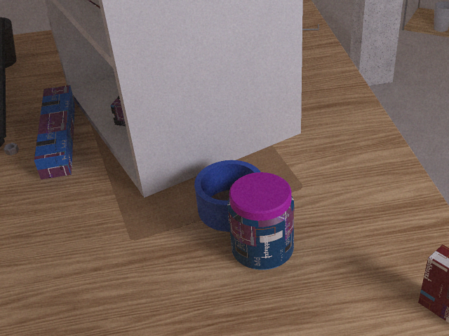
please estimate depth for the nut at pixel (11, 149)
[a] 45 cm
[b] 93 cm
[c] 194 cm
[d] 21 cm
[b]
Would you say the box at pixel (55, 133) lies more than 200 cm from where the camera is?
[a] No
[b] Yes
[a]
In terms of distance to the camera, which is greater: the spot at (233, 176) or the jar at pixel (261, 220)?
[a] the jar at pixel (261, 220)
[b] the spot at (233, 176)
[b]
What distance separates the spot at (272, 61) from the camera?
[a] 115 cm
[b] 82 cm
[b]
